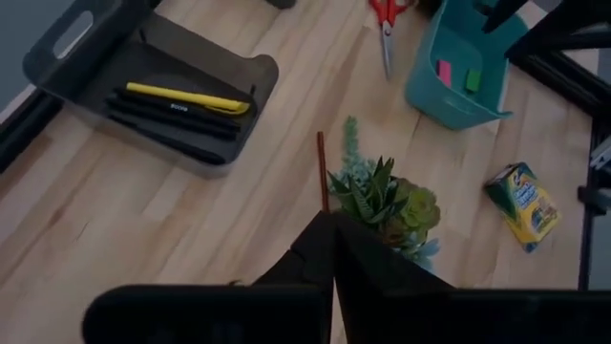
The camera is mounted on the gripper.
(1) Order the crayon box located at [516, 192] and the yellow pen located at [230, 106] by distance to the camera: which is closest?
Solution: The yellow pen, it seems.
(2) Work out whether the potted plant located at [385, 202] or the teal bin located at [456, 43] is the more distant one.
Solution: The farther one is the teal bin.
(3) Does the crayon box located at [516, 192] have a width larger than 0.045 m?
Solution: yes
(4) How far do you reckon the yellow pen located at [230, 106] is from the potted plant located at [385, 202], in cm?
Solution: Somewhere around 21.1 cm.
